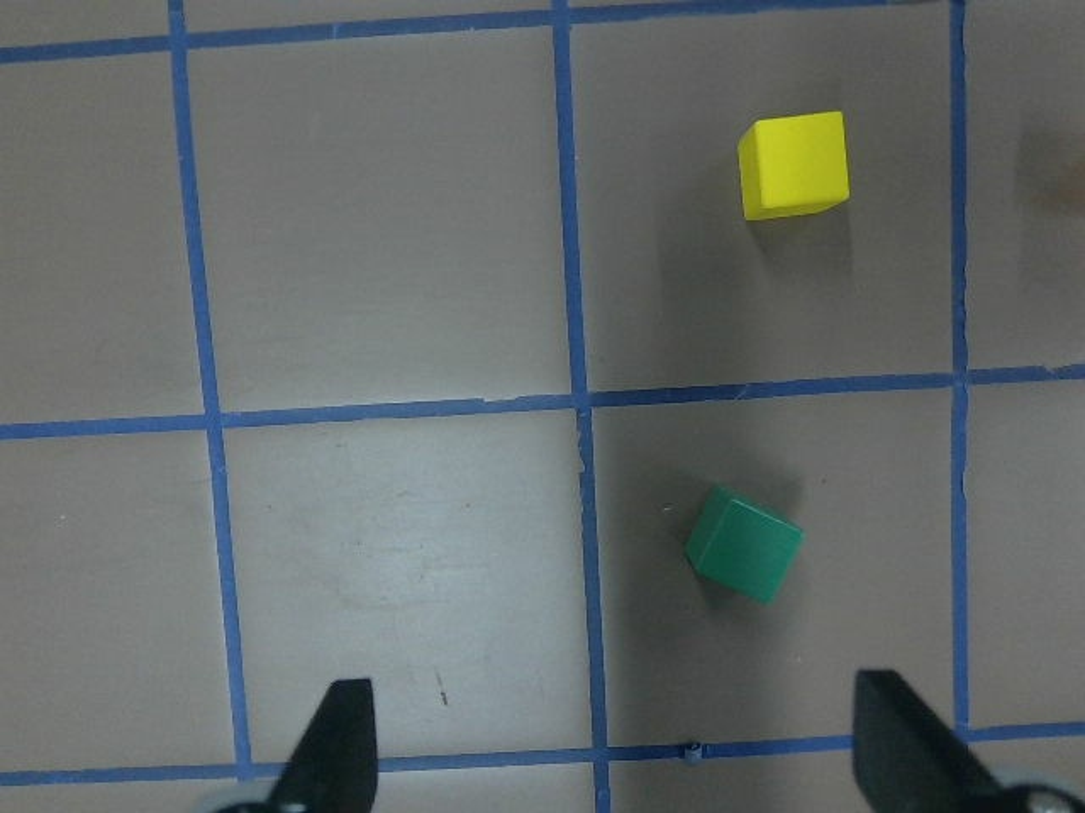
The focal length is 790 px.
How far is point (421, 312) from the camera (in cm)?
50.2
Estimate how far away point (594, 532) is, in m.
0.51
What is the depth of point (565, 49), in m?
0.49
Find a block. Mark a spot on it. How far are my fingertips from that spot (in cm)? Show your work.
Where the fingertips would meet: at (608, 691), depth: about 16.0 cm
Block: at (792, 156), depth: about 44.0 cm
Forward = object depth - fingertip depth = 44.0 - 16.0 = 28.0 cm
Right of the fingertips: about 12.5 cm
Down from the fingertips: about -19.9 cm
Total distance = sqrt(forward^2 + right^2 + down^2) = sqrt(28.0^2 + 12.5^2 + (-19.9)^2) = 36.6 cm
